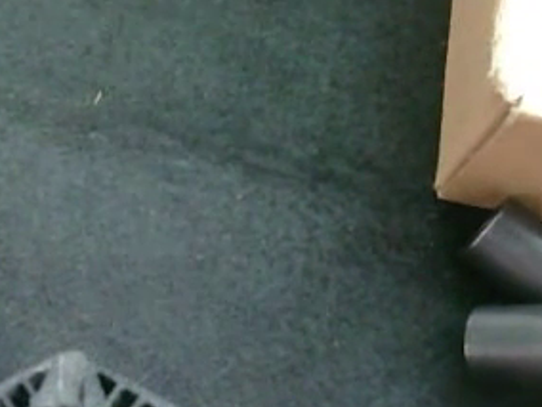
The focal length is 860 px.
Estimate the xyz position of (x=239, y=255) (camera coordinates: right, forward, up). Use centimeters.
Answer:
(-0.8, 21.1, -1.3)

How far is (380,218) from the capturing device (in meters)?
0.220

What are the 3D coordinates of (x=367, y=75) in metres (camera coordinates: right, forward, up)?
(0.026, 0.241, 0.035)

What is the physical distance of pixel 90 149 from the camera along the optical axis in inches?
8.66

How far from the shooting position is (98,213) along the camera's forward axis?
8.33 inches

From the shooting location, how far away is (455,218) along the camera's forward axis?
0.730 feet

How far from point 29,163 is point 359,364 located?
96 mm

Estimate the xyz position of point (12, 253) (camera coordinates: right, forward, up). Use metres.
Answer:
(-0.062, 0.203, -0.012)

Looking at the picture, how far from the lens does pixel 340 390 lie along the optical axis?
0.198 m

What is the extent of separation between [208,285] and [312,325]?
0.086 feet

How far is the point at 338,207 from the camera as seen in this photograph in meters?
0.221

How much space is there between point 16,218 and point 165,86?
2.16 inches

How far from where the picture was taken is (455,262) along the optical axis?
0.713 ft

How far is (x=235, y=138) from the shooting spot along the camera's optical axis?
0.746 ft

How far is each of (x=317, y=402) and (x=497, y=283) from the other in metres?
0.050

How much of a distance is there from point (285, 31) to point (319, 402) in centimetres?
10.6

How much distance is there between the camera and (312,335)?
20.3cm

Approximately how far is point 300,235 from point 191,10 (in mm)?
76
